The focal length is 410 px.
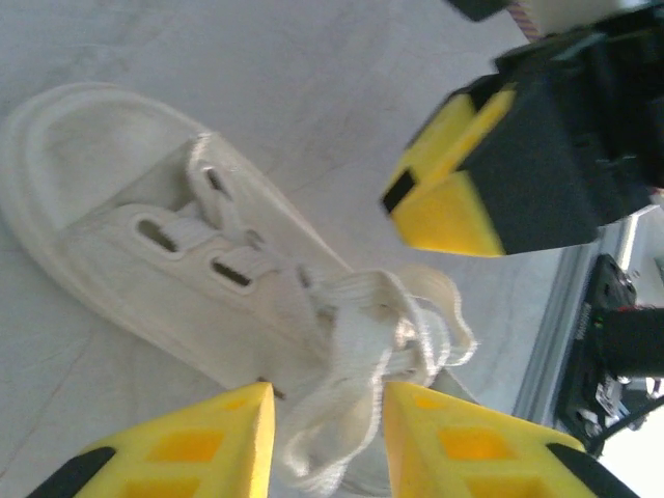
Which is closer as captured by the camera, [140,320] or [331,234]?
[140,320]

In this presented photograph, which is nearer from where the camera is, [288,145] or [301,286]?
[301,286]

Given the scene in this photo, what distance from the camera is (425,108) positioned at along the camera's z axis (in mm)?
341

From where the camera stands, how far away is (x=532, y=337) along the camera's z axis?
13.78 inches

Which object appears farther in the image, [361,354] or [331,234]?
[331,234]

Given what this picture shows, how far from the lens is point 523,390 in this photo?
1.077ft

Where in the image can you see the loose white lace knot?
[358,338]

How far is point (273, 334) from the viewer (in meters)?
0.163

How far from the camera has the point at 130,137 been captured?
159 millimetres

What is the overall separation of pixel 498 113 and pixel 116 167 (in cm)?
13.9

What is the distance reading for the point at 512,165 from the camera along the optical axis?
5.13 inches

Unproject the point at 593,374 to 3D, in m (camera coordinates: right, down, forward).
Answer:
(0.247, 0.114, 0.372)

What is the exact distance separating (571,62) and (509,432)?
116 millimetres

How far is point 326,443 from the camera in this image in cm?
12.8

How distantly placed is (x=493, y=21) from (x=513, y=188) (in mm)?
395

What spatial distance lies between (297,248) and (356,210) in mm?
100

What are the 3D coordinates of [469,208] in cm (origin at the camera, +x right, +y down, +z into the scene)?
(4.8, -1.4, 13.6)

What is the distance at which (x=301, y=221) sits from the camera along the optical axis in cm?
20.0
